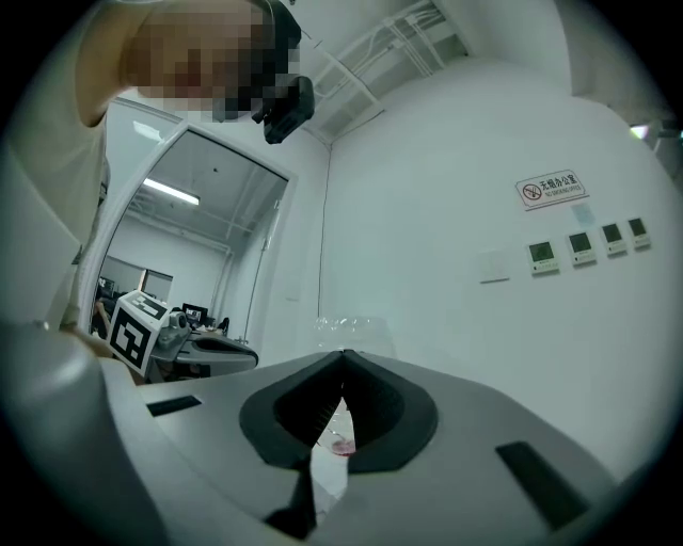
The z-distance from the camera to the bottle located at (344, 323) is 43 centimeters.
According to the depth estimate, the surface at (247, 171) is 242 centimeters from the camera.
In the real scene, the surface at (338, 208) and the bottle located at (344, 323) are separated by 83 centimeters, point to point.
